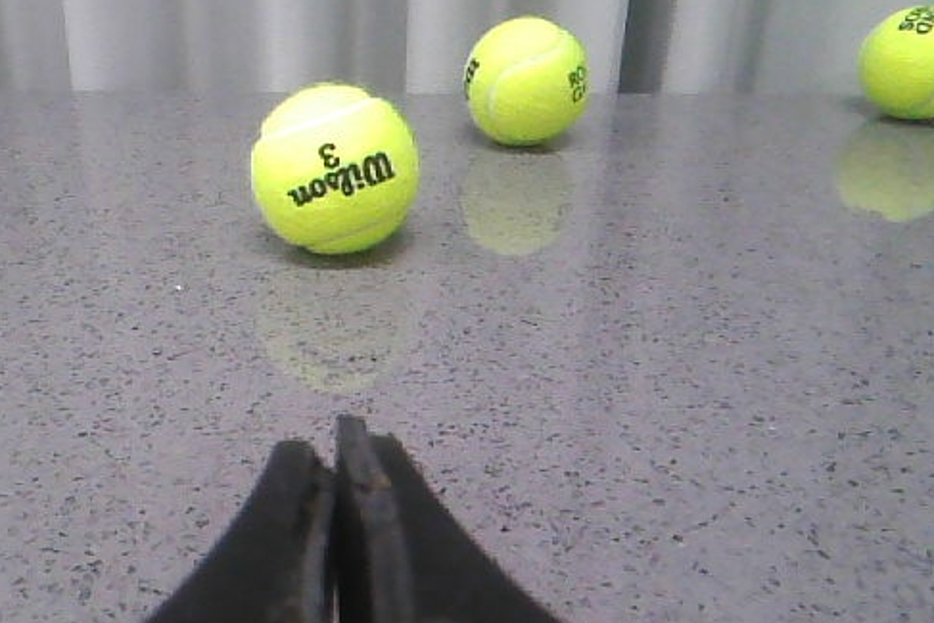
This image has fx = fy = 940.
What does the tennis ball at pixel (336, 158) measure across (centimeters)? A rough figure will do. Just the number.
7
